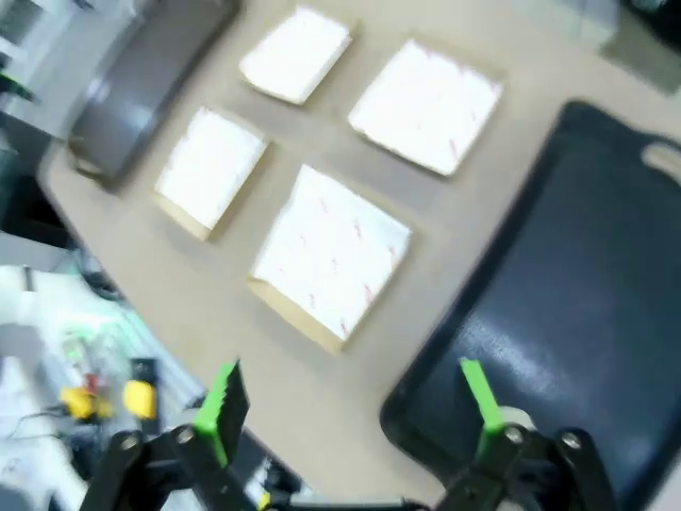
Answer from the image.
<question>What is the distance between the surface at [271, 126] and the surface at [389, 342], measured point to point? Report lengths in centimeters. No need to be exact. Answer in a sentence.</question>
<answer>The direct distance between the surface at [271, 126] and the surface at [389, 342] works out to 30 centimeters.</answer>
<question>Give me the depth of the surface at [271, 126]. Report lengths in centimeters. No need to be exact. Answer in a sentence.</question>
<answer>From the lens, the surface at [271, 126] is about 46 centimeters away.</answer>
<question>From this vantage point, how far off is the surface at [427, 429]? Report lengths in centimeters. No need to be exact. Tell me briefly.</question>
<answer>The surface at [427, 429] sits 34 centimeters from the camera.</answer>
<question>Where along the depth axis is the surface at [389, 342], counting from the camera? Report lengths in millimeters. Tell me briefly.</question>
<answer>The surface at [389, 342] sits 371 millimeters from the camera.</answer>
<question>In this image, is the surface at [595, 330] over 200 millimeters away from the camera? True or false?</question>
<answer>True.</answer>
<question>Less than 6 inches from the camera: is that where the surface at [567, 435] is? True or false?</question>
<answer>True.</answer>
